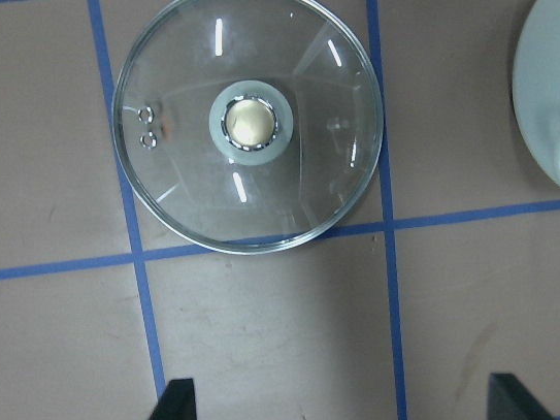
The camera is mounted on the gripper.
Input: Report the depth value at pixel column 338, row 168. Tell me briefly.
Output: Roughly 444 millimetres from the viewpoint.
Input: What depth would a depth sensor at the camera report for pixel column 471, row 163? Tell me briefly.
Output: About 448 millimetres from the camera.
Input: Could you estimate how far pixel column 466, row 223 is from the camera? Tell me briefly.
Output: Roughly 458 millimetres from the viewpoint.
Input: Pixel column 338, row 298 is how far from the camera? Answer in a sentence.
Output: That's 467 millimetres.
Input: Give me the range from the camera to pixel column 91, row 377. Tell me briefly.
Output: Close to 473 millimetres.
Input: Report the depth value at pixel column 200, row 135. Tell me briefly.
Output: About 436 millimetres.
